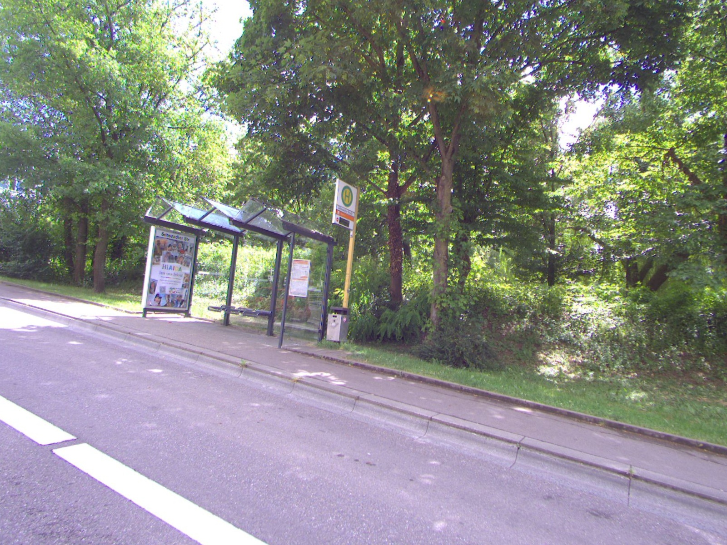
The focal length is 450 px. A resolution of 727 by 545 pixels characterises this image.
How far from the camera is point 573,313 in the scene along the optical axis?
12402mm

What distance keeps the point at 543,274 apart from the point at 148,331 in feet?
55.3

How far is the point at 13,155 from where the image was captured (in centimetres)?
1270

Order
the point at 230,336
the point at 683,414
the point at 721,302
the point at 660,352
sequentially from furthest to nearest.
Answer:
the point at 721,302, the point at 660,352, the point at 230,336, the point at 683,414

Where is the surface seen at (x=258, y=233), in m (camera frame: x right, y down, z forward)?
(-2.38, -0.85, 10.21)

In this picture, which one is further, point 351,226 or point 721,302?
point 721,302

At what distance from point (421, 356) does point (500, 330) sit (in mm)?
3711

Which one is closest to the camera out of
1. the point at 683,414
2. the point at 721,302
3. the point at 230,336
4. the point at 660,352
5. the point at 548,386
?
the point at 683,414

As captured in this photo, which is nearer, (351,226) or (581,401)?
(581,401)

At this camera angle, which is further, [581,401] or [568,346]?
[568,346]

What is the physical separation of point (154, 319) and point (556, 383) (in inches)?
370

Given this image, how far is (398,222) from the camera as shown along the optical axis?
13602 millimetres

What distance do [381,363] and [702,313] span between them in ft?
32.5

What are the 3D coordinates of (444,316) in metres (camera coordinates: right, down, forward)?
(1.76, 0.93, 9.74)

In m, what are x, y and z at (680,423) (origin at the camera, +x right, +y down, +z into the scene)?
(4.46, 2.04, 6.24)

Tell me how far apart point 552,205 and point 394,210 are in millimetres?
4471

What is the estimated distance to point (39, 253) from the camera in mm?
18715

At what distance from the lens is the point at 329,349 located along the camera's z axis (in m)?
9.22

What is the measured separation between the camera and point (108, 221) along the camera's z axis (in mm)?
16606

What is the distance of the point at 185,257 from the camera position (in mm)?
12051

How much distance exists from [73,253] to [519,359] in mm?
22569

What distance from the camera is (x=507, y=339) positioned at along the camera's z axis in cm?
1191

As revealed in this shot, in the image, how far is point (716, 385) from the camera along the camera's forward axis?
910 cm
